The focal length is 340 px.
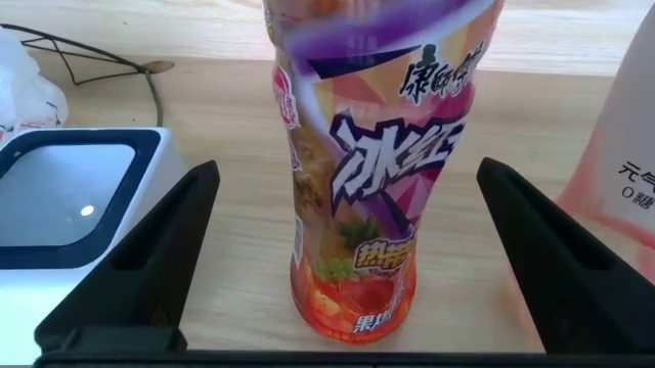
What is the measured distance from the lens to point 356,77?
73mm

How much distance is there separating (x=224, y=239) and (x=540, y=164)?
26.3 centimetres

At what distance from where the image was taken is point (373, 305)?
14.1 cm

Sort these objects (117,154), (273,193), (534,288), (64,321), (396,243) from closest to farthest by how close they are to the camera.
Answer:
(64,321) < (534,288) < (396,243) < (117,154) < (273,193)

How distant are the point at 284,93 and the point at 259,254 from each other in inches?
5.98

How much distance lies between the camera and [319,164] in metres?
0.10

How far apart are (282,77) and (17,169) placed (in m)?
0.19

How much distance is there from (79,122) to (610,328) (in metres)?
0.45

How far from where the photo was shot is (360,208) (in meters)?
0.10

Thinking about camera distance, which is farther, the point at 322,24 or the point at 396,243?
the point at 396,243

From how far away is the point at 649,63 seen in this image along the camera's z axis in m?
0.10

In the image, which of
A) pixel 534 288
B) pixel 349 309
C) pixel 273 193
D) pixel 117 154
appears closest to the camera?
pixel 534 288

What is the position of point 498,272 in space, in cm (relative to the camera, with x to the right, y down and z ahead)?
(10.8, 5.6, 20.6)

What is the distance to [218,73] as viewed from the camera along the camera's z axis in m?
0.45

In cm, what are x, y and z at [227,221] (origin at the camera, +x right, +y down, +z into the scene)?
(-7.0, 2.8, 24.2)

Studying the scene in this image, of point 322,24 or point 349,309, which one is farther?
point 349,309

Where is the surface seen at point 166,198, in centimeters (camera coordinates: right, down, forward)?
(-4.5, 0.5, 9.5)

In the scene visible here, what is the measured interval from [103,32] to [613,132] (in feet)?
1.95

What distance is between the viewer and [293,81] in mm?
82

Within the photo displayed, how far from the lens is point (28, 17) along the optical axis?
48.9 centimetres

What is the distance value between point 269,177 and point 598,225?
214 mm

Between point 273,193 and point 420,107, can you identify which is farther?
point 273,193

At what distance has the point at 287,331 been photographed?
182 mm
